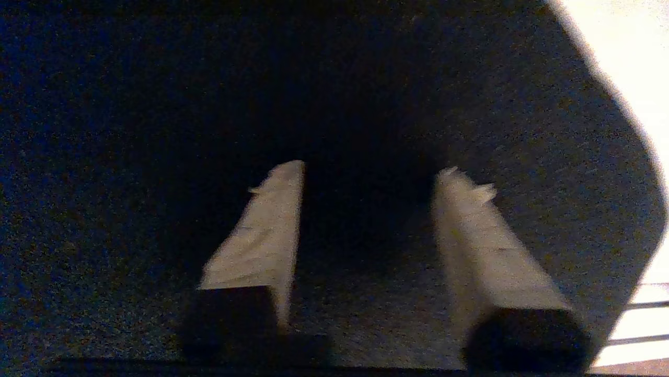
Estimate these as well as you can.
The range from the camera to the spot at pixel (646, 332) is 383 millimeters.
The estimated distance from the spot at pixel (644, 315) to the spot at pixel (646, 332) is 21 millimeters.
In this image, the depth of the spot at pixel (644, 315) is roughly 381 millimeters.
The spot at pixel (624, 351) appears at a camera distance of 372 millimeters.
